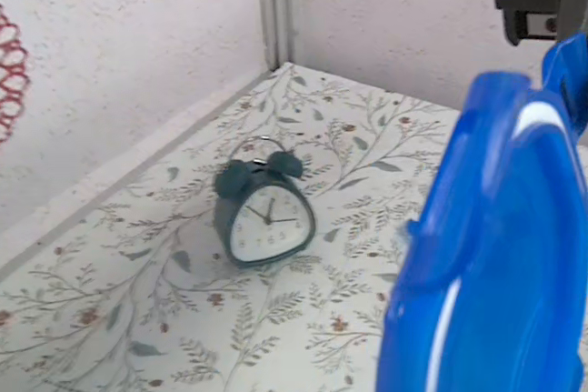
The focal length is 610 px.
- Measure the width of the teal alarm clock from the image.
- 8.3 cm
